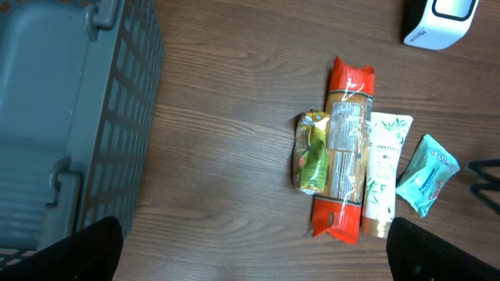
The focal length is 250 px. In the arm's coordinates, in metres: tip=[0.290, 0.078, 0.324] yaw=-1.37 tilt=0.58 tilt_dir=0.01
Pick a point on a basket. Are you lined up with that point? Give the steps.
Basket: at (62, 117)
Going straight down, the gripper lands at: (225, 183)
Error right in the picture ≈ -0.255 m
Error up in the picture ≈ 0.100 m
Picture right, in the arm's axes = (cos(yaw), sin(yaw)) = (cos(-1.37), sin(-1.37)) = (0.199, -0.980)
Picture up, in the arm's axes = (-sin(yaw), cos(yaw)) = (0.980, 0.199)
Move = error right · picture right + error up · picture up = -0.255 · (0.199, -0.980) + 0.100 · (0.980, 0.199) = (0.047, 0.270) m
Goal = tip + move = (0.290, 0.078) + (0.047, 0.270) = (0.337, 0.348) m
Length of the move = √(0.047² + 0.270²) = 0.274 m
Lined up (within 0.02 m)? 0.274 ≥ 0.02, so no
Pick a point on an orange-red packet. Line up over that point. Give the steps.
Orange-red packet: at (348, 172)
Going straight down, the gripper lands at: (225, 183)
Error right in the picture ≈ 0.194 m
Error up in the picture ≈ 0.021 m
Picture right, in the arm's axes = (cos(yaw), sin(yaw)) = (cos(-1.37), sin(-1.37)) = (0.199, -0.980)
Picture up, in the arm's axes = (-sin(yaw), cos(yaw)) = (0.980, 0.199)
Move = error right · picture right + error up · picture up = 0.194 · (0.199, -0.980) + 0.021 · (0.980, 0.199) = (0.059, -0.186) m
Goal = tip + move = (0.290, 0.078) + (0.059, -0.186) = (0.349, -0.108) m
Length of the move = √(0.059² + (-0.186)²) = 0.195 m
Lined up already (within 0.02 m)? 0.195 ≥ 0.02, so no
